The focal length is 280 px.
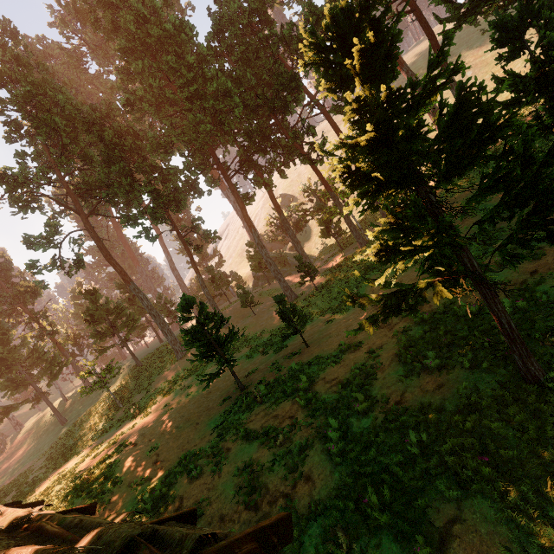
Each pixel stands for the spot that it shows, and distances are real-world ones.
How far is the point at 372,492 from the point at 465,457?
7.15ft

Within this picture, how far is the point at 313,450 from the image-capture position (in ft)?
27.2

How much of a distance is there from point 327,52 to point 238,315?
27.3 m

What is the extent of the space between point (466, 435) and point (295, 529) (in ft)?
14.8

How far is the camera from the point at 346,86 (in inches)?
230

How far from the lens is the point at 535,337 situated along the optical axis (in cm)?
687

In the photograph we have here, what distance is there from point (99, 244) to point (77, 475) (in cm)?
1956

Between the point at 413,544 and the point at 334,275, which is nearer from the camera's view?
the point at 413,544

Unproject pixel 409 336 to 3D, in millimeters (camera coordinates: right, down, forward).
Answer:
(5008, 2249, 10508)

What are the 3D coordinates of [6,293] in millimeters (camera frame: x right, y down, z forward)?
(-34210, 2025, 35031)

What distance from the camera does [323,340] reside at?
1606cm

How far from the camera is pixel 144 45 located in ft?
67.8

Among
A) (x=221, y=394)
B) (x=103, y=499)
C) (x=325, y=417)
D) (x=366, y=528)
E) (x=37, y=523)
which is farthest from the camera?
(x=221, y=394)

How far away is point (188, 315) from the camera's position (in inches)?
1403

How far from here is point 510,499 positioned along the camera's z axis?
4.76 metres

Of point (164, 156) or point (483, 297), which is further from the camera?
point (164, 156)

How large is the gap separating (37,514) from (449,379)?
1000 centimetres

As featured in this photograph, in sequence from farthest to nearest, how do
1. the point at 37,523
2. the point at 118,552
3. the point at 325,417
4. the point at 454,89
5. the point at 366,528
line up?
1. the point at 454,89
2. the point at 325,417
3. the point at 366,528
4. the point at 37,523
5. the point at 118,552

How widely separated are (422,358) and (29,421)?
55.1 m

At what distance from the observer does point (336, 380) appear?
1089cm

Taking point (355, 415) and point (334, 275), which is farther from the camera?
point (334, 275)

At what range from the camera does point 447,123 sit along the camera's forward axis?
18.0ft

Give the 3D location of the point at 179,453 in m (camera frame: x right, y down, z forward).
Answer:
(-4.48, 8.11, 12.75)
